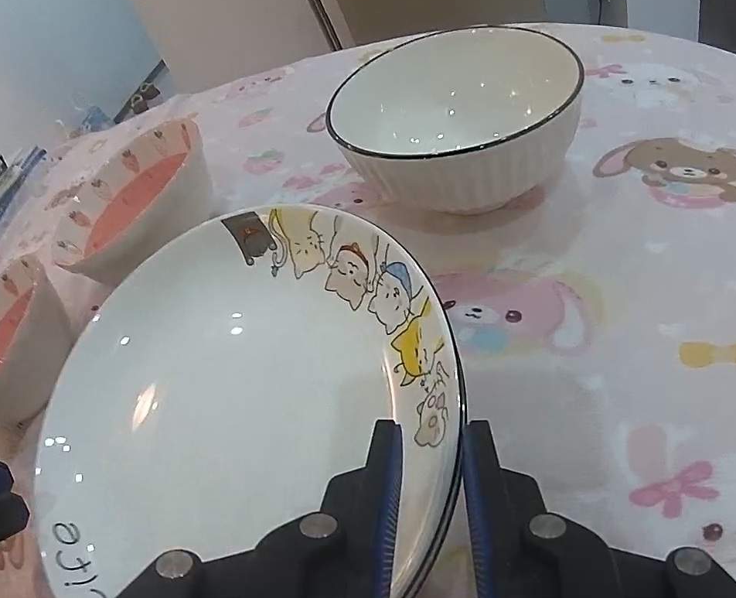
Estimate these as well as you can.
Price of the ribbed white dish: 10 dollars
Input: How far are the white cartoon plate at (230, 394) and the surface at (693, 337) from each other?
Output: About 19.4cm.
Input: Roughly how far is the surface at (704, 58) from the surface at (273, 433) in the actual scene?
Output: About 35.7cm.
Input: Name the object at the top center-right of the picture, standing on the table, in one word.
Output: Bowl
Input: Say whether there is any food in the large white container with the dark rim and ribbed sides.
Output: No, it's empty.
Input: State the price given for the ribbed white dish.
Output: 10 dollars
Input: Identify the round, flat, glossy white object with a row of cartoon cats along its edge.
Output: A plate
